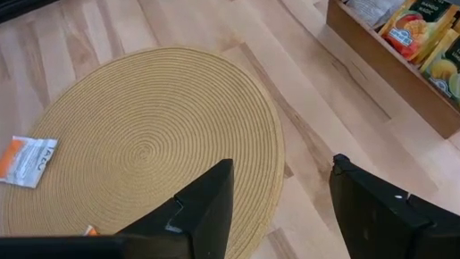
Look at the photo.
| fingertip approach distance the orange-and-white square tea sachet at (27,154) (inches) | 9.9 |
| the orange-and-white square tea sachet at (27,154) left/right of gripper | left |
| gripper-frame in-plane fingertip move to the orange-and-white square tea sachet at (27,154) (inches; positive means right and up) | -12.8, -4.7 |
